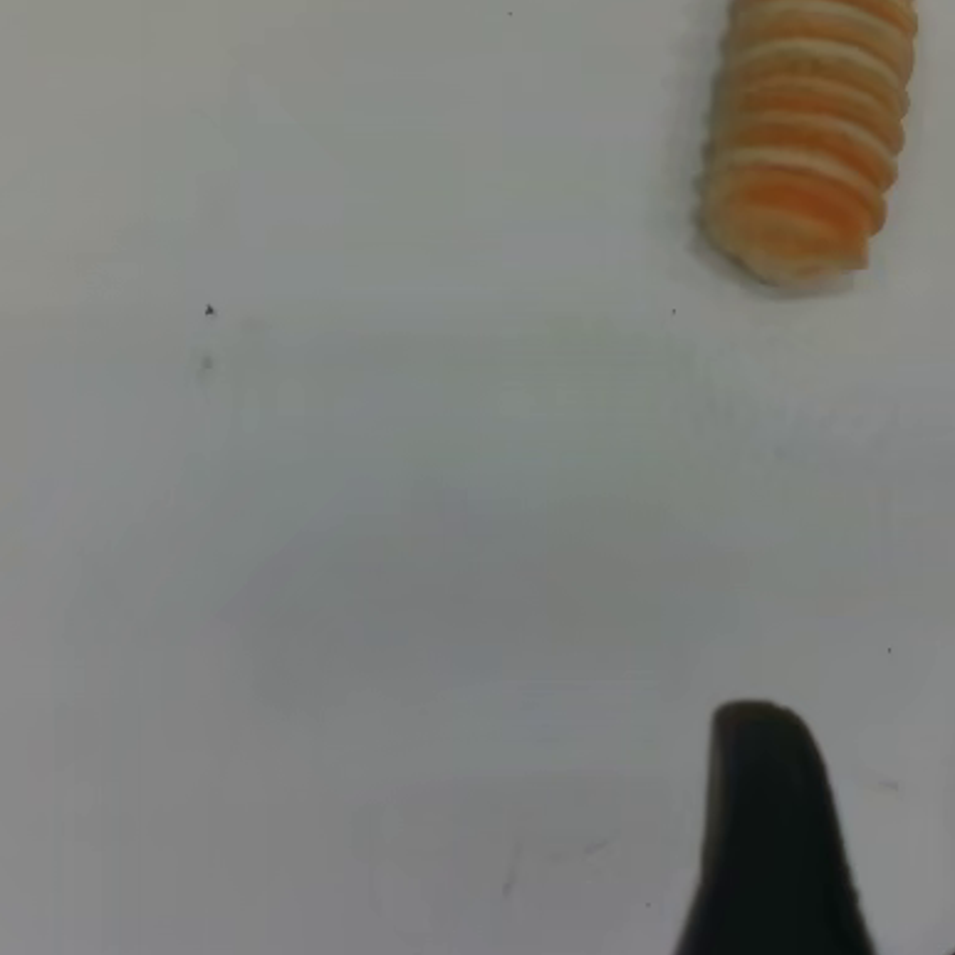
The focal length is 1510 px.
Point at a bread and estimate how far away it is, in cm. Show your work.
Location: (817, 50)
Edges: (719, 85), (905, 111)
Size in the image = √((905 - 719)² + (111 - 85)²) = 188 px
Physical size ≈ 6.3 cm
Distance from the camera = focal length · physical size / size in the image = 1510 · 6.3 / 188 = 50.6 cm
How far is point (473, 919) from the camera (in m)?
0.416
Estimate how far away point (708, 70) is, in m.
0.549
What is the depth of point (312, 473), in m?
0.479
